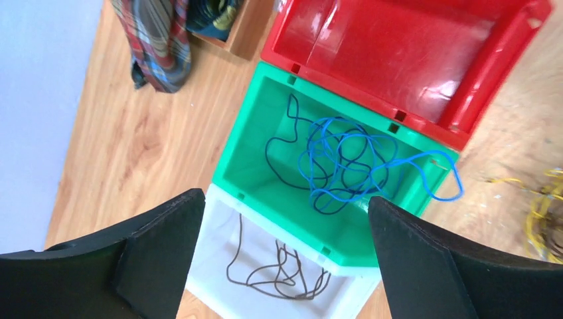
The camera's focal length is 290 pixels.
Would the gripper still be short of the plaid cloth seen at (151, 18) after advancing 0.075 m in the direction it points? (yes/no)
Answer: yes
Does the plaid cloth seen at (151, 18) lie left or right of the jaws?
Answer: left
